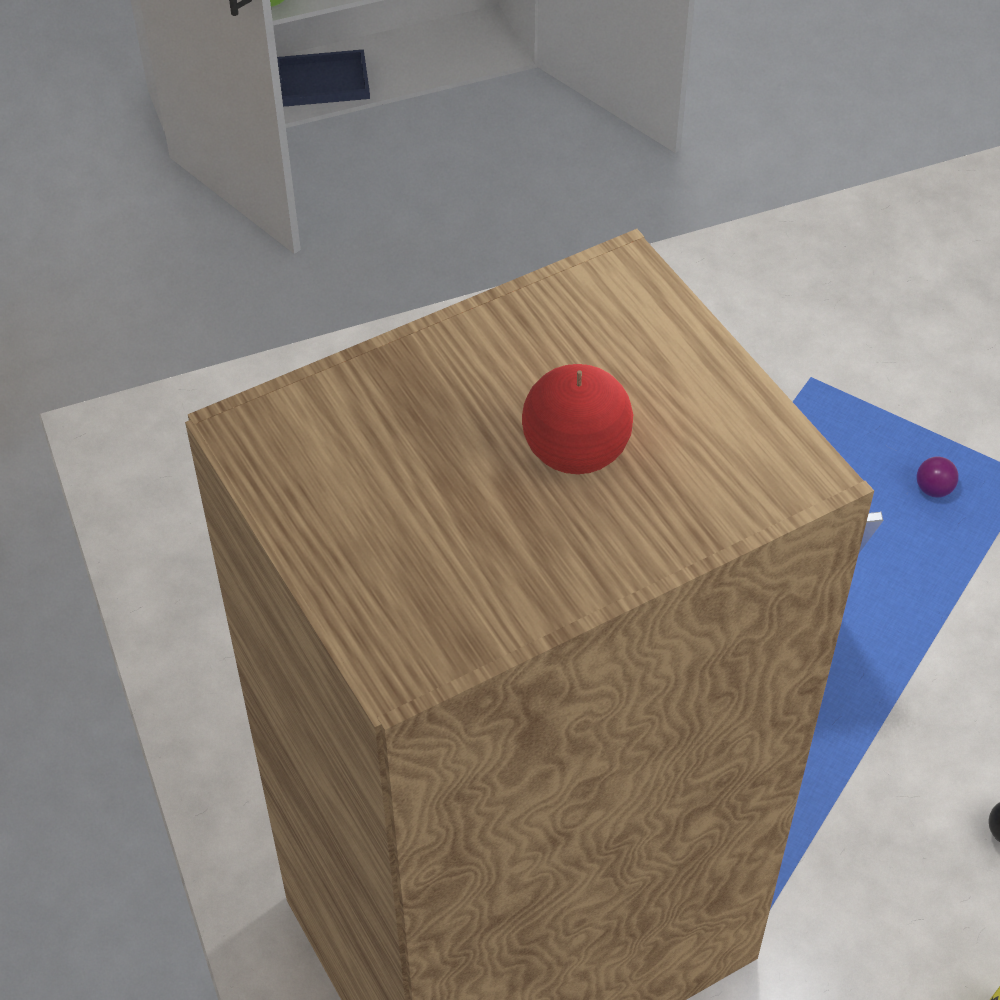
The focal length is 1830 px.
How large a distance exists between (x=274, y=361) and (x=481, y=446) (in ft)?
2.969

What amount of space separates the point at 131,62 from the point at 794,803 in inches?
96.66

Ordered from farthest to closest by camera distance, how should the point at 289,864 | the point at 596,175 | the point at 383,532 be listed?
the point at 596,175 → the point at 289,864 → the point at 383,532

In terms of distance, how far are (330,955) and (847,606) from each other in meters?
0.595

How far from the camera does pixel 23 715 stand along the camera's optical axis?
2477 millimetres

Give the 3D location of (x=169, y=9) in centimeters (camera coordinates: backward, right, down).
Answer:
(-286.2, -51.7, -76.7)

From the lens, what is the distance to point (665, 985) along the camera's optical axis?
1.417 m

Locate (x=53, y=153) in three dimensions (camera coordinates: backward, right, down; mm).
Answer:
(-3188, -778, -603)

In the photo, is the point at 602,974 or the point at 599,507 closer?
the point at 599,507

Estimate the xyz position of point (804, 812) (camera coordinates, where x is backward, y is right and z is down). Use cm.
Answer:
(-157.2, 26.1, 26.8)

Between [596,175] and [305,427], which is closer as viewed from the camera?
[305,427]

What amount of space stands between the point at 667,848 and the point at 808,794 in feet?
1.290

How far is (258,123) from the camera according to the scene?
285.7cm

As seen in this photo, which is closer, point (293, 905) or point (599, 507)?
point (599, 507)

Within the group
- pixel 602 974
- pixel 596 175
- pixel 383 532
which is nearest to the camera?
pixel 383 532

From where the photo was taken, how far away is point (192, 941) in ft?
7.455

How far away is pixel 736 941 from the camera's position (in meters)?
1.431

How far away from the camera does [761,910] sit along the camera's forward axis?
1410mm

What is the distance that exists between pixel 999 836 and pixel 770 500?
25.75 inches

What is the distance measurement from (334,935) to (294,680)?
0.357 metres

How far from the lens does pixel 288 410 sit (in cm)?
105.1

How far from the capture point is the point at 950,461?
5.802 ft

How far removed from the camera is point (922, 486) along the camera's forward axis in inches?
69.66
